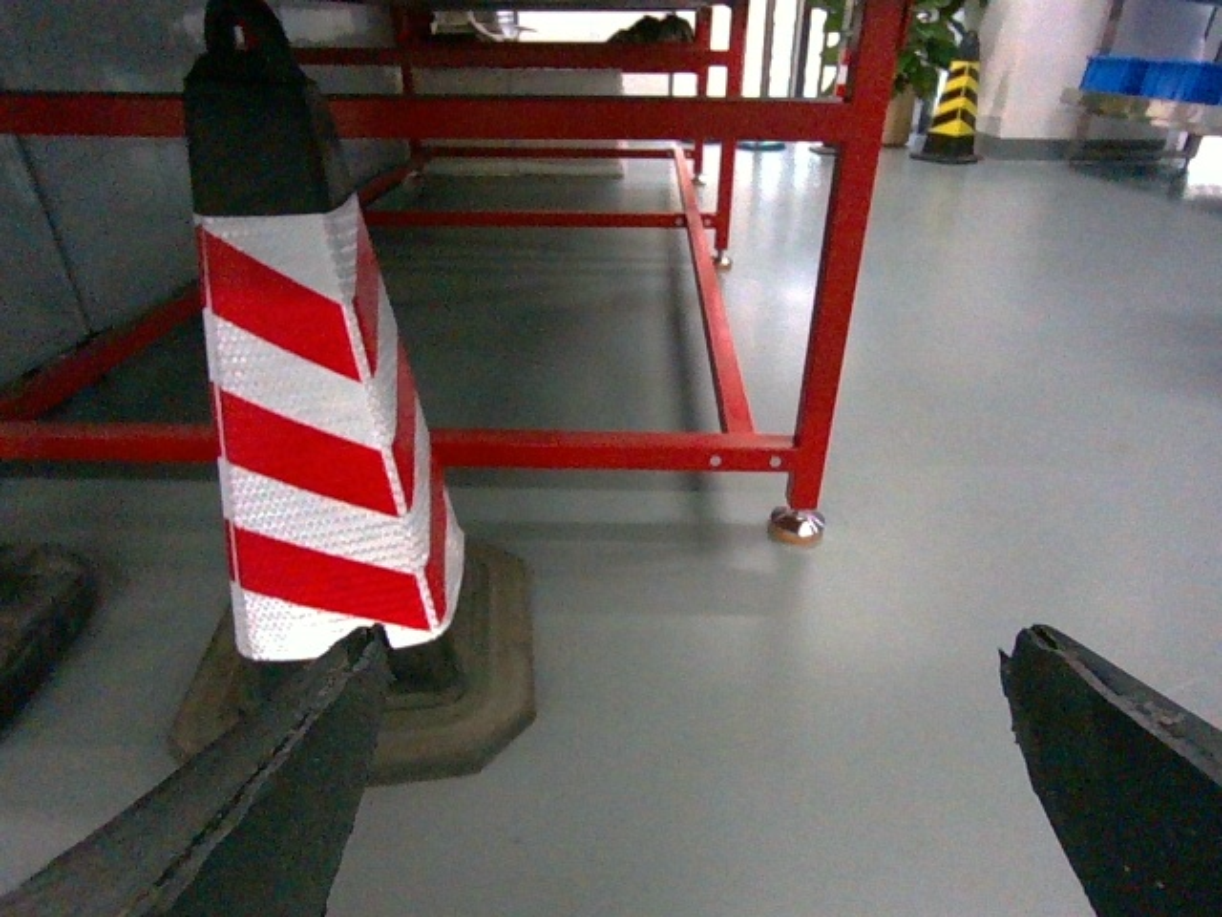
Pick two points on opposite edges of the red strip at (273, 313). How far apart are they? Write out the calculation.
True size ~ 5.3 cm
Endpoints: (261, 337), (291, 282)
Apparent size = sqrt((291 - 261)**2 + (337 - 282)**2) = 63 px
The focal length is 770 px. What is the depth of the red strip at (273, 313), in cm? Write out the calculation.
Depth = focal length * true size / apparent size = 770 * 5.3 / 63 = 64.8 cm
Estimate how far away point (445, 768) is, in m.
0.749
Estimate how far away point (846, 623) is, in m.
0.948
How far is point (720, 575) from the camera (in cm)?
102.8
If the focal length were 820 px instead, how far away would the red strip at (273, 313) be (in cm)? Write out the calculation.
Depth = focal length * true size / apparent size = 820 * 5.3 / 63 = 69.0 cm
